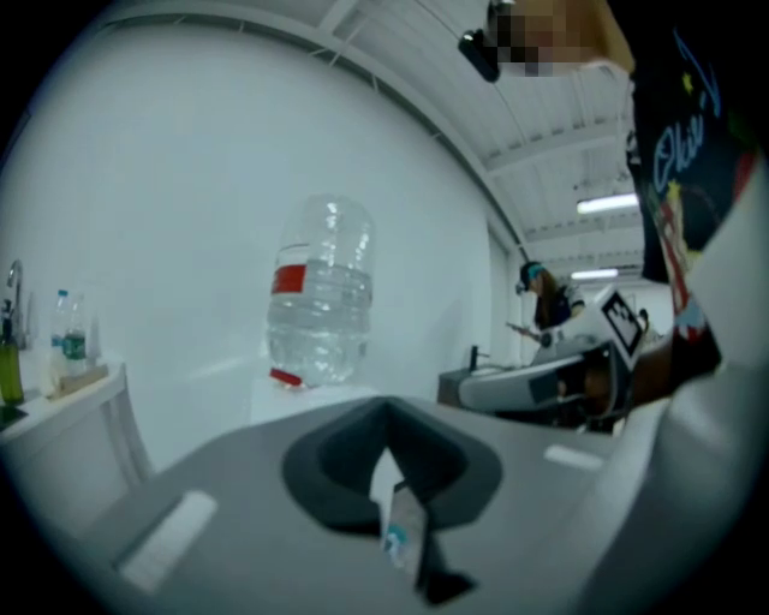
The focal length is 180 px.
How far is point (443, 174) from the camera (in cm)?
143.3
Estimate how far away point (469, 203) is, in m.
1.759
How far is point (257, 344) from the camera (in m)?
0.480
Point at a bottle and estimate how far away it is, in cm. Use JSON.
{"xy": [321, 282], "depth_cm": 33.8}
